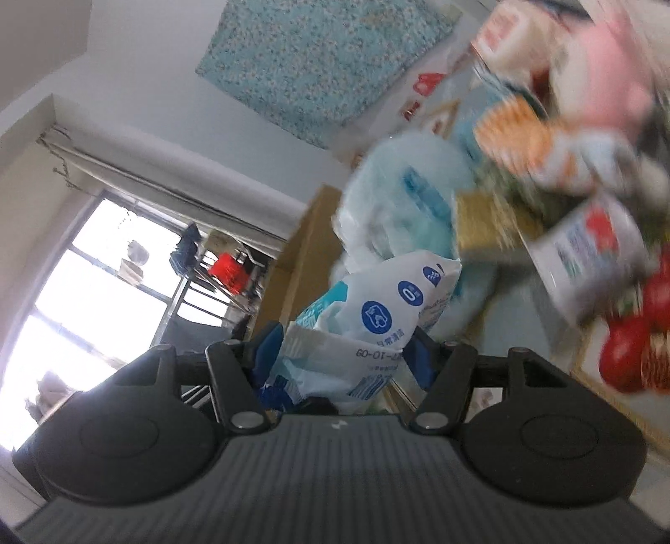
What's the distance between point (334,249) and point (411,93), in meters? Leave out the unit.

1.671

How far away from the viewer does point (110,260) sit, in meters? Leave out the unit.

2.447

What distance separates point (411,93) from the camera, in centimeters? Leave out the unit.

173.7

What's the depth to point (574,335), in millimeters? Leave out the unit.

157

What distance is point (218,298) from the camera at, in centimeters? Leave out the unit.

285.6

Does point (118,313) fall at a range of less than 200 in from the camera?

yes

